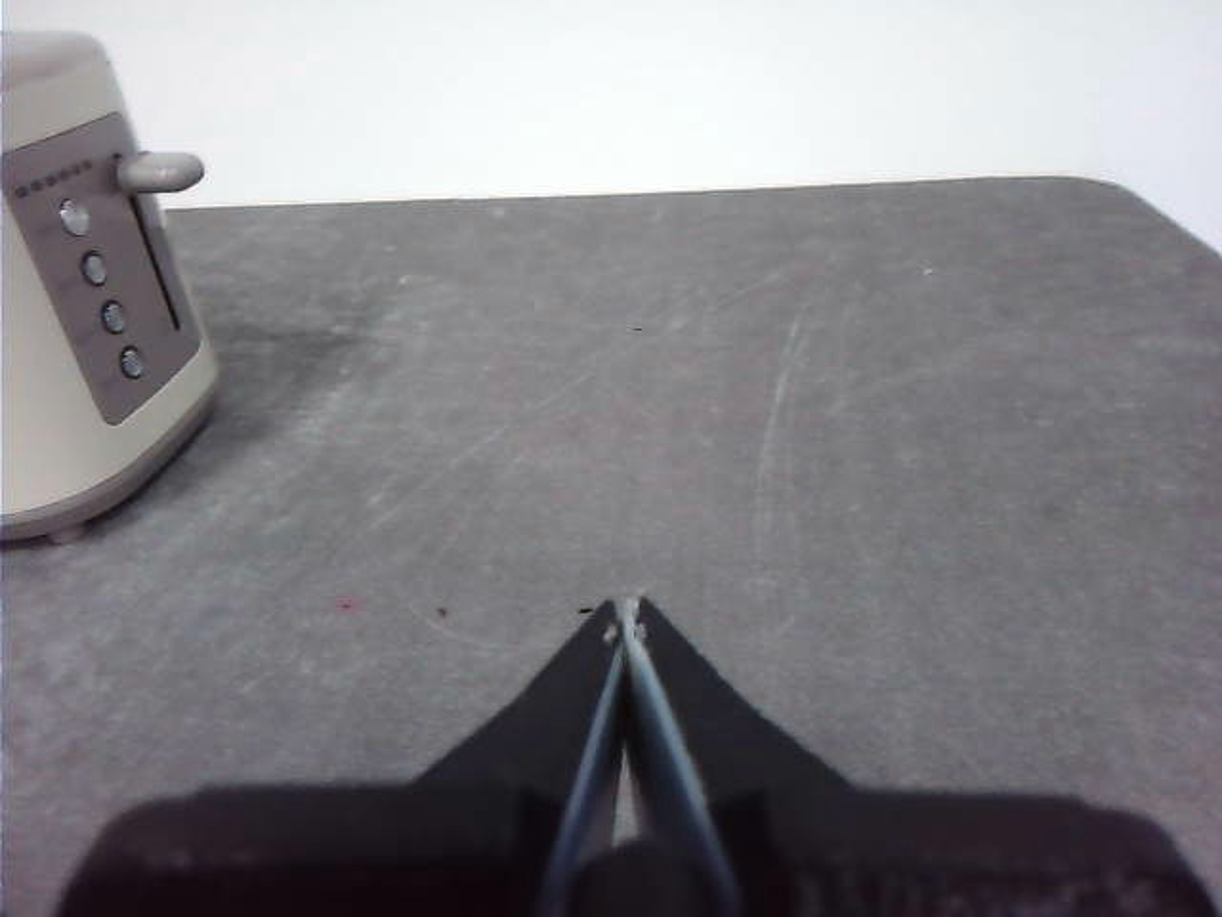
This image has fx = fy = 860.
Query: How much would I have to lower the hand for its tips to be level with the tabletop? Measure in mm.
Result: About 122 millimetres
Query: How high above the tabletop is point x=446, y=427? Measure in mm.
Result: About 0 millimetres
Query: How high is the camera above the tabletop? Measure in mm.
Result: About 214 millimetres
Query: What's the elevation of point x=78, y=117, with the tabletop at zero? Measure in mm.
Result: About 156 millimetres
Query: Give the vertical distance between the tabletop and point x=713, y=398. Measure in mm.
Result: About 0 millimetres
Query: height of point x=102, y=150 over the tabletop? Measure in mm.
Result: About 141 millimetres
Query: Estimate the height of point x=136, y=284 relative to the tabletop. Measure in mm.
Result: About 88 millimetres
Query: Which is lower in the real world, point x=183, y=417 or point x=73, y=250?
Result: Point x=183, y=417
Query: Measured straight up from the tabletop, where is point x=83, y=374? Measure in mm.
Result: About 69 millimetres
